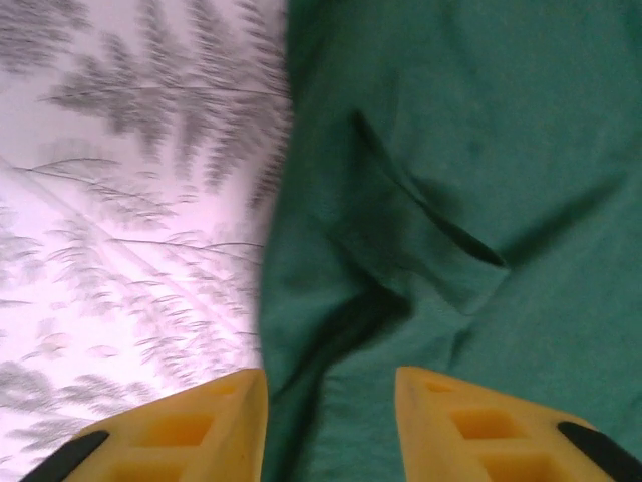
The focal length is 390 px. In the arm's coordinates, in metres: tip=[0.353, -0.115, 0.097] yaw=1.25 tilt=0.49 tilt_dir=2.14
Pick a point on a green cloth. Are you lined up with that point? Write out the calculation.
Green cloth: at (455, 235)
Where the gripper would land: (277, 315)
Offset right in the image ≈ 0.073 m
Offset up in the image ≈ 0.031 m
Image right, in the arm's axes = (cos(yaw), sin(yaw)) = (cos(1.25), sin(1.25)) = (0.315, 0.949)
Image up, in the arm's axes = (-sin(yaw), cos(yaw)) = (-0.949, 0.315)
Move = offset right × image right + offset up × image up = 0.073 × (0.315, 0.949) + 0.031 × (-0.949, 0.315) = (-0.006, 0.079) m
New position = tip + move = (0.353, -0.115) + (-0.006, 0.079) = (0.347, -0.036) m
Length of the move = √((-0.006)² + 0.079²) = 0.079 m
Lined up (within 0.02 m)? 0.079 ≥ 0.02, so no
